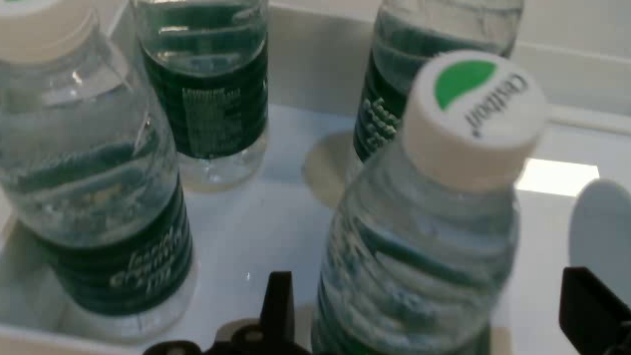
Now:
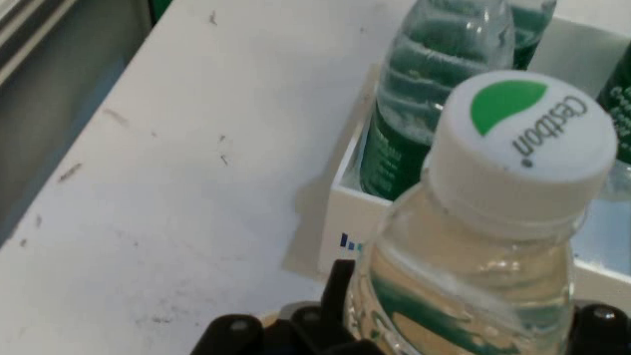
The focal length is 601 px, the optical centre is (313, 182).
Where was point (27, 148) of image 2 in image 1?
out of view
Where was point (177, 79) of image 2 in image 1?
out of view
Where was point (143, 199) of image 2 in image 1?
out of view
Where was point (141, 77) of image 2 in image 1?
out of view
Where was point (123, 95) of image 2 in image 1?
out of view
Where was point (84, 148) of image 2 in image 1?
out of view
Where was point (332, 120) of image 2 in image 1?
hidden
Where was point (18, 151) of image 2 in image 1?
out of view
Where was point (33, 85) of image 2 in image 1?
out of view
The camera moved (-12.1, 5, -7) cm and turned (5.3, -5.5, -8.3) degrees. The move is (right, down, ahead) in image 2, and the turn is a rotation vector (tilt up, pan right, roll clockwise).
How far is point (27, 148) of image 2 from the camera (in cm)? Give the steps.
Match in image 1: out of view, so can't triangulate
Depth by eye ≈ 70.9 cm
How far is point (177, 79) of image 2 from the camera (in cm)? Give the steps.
Match in image 1: out of view, so can't triangulate
Depth by eye ≈ 45.5 cm
